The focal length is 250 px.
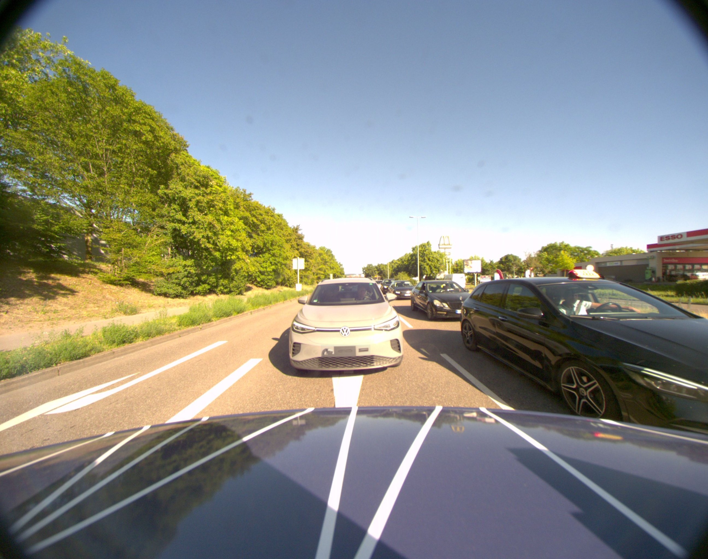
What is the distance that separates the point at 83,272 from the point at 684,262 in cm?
6390

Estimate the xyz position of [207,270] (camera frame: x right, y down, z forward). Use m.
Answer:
(-9.82, -0.75, 16.49)

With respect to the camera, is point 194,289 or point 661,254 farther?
point 661,254

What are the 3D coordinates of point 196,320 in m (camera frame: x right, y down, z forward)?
(-5.41, 1.30, 8.46)

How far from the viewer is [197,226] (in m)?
14.1

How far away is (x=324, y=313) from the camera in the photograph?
457 centimetres

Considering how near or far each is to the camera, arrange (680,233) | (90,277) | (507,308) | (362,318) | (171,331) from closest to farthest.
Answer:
(362,318) → (507,308) → (171,331) → (90,277) → (680,233)

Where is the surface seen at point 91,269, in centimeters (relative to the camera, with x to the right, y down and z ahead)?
(-1482, -73, 1399)

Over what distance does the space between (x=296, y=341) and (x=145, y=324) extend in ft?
26.3

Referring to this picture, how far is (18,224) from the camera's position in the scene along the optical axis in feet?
31.5

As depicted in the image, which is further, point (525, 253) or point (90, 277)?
point (525, 253)

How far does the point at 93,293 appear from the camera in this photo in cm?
1153

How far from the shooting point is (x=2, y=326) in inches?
289

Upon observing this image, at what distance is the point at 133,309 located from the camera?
11016 millimetres

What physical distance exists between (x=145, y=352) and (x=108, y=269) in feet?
43.3

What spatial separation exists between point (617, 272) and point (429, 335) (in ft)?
169

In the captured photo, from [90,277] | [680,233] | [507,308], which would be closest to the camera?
[507,308]

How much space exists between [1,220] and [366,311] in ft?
49.0

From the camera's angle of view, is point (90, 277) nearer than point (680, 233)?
Yes

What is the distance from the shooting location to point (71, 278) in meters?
11.9

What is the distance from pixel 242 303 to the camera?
14258 millimetres

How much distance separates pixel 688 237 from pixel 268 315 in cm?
4193

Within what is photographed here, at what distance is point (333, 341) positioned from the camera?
360 centimetres
